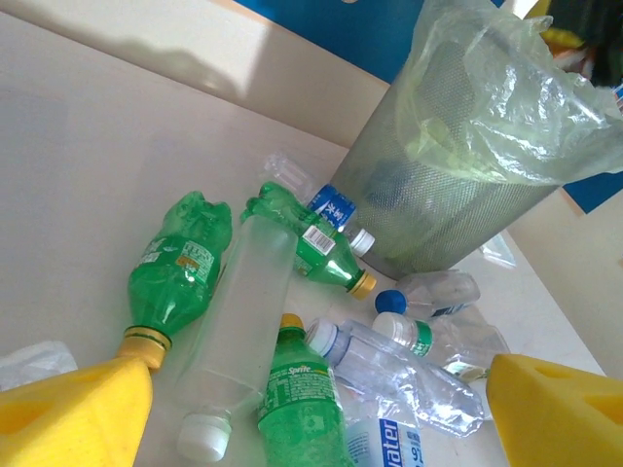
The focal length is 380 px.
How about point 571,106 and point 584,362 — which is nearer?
point 571,106

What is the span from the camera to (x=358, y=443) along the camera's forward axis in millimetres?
275

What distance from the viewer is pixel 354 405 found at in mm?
320

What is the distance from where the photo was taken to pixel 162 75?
0.577 metres

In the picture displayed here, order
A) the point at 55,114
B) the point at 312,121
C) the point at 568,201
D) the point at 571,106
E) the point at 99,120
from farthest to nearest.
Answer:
the point at 568,201 > the point at 312,121 > the point at 99,120 > the point at 55,114 > the point at 571,106

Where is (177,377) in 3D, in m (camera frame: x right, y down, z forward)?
(-0.100, 0.108, 0.282)

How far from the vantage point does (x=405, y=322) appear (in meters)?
0.386

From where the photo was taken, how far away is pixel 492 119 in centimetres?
33.3

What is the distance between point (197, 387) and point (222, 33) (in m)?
0.498

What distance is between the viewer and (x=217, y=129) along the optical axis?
20.80 inches

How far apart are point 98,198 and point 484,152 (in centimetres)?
36.1

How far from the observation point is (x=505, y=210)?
420 millimetres

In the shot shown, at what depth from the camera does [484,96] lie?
1.066 ft

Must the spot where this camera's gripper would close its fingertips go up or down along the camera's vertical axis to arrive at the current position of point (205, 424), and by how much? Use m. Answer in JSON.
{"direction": "down", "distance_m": 0.082}

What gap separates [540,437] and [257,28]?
602 millimetres

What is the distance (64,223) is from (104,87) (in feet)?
0.751

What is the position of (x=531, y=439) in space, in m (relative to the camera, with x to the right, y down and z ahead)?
(0.044, 0.042, 0.077)

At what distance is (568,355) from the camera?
61.4cm

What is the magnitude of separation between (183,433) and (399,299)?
256 mm

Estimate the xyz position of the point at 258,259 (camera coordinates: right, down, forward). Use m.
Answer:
(-0.046, 0.023, 0.329)

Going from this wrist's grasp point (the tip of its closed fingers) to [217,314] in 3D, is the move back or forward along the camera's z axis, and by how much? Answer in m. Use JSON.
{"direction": "forward", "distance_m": 0.183}

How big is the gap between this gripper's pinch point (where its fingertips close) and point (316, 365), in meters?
0.201

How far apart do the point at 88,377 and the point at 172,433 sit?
8.25 inches

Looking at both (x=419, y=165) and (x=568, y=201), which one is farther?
(x=568, y=201)

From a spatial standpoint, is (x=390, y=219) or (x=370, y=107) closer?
(x=390, y=219)

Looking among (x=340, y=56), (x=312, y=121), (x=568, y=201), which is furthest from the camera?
(x=568, y=201)

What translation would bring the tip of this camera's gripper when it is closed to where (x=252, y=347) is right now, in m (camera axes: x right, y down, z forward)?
(-0.043, 0.046, 0.175)
